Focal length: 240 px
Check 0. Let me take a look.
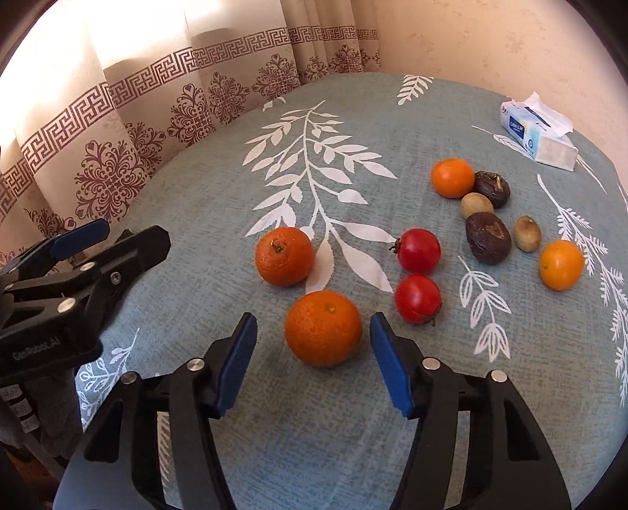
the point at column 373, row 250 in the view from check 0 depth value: 17 cm
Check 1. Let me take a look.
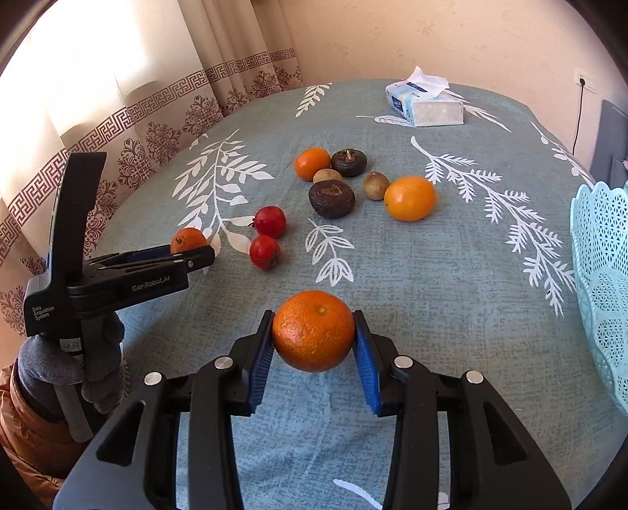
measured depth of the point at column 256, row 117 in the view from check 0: 36 cm
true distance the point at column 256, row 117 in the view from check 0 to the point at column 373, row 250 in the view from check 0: 34 cm
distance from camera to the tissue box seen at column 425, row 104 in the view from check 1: 27 cm
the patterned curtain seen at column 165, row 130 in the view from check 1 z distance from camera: 49 cm
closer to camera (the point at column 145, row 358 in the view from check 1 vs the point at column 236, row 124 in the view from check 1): The point at column 145, row 358 in the view from check 1
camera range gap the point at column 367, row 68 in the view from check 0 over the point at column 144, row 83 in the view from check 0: 53 cm
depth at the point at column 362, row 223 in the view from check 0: 18 cm
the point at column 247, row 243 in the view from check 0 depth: 19 cm
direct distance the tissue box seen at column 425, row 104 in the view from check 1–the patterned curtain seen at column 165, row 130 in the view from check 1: 61 cm
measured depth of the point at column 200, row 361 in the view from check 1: 15 cm
